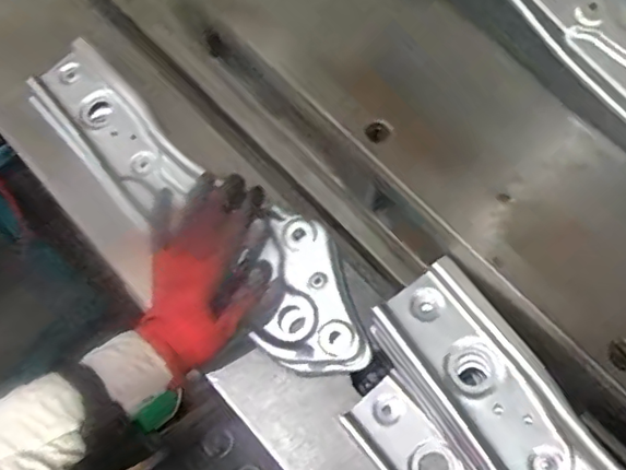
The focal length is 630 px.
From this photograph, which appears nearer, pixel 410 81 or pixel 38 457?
pixel 38 457

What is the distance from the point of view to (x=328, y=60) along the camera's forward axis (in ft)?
1.941

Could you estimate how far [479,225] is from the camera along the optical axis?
59.9 centimetres

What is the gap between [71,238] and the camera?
1317 mm

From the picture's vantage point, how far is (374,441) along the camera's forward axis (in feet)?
1.728

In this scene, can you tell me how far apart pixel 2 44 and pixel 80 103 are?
19.5 centimetres

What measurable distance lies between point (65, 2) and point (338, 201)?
0.430 m

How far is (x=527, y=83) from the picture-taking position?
571 mm

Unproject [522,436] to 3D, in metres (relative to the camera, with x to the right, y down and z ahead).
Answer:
(0.152, 0.146, 0.447)

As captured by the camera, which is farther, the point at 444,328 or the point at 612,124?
the point at 612,124

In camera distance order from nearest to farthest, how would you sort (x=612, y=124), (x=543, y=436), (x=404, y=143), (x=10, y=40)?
(x=543, y=436)
(x=612, y=124)
(x=404, y=143)
(x=10, y=40)

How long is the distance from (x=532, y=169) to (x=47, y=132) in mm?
540

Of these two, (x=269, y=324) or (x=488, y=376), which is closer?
(x=488, y=376)

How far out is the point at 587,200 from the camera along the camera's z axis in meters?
0.564

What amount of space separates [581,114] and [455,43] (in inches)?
5.21

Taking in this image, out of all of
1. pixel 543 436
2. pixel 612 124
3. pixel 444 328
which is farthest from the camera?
pixel 612 124

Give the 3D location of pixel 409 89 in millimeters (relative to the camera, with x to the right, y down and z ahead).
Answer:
(93, -140, 598)

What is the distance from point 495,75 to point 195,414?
466 millimetres

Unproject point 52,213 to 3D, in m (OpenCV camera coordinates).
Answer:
(-0.504, -0.041, 1.237)

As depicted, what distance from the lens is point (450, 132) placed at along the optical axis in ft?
1.980

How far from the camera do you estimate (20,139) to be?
73.6 cm

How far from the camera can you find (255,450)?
0.659 m

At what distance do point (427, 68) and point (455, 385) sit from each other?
0.297 metres
